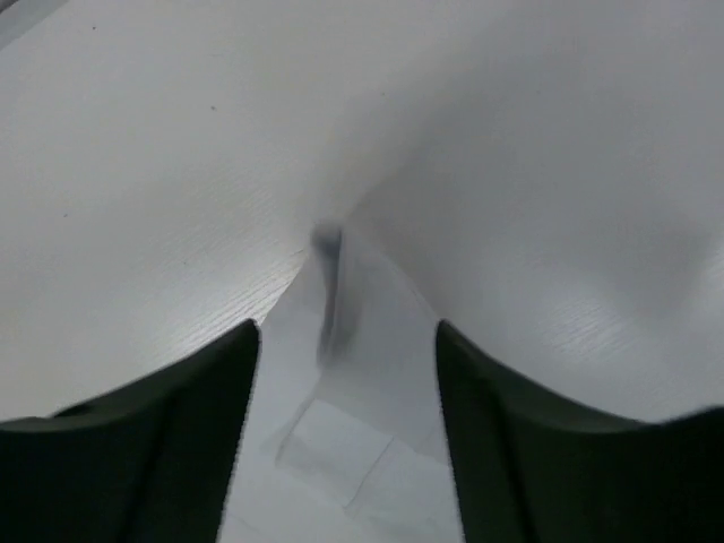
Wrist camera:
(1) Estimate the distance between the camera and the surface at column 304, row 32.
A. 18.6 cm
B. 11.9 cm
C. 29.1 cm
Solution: C
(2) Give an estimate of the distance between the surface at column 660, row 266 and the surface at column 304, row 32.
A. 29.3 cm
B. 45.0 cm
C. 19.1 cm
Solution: A
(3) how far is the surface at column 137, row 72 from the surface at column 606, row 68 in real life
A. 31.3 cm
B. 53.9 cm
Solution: A
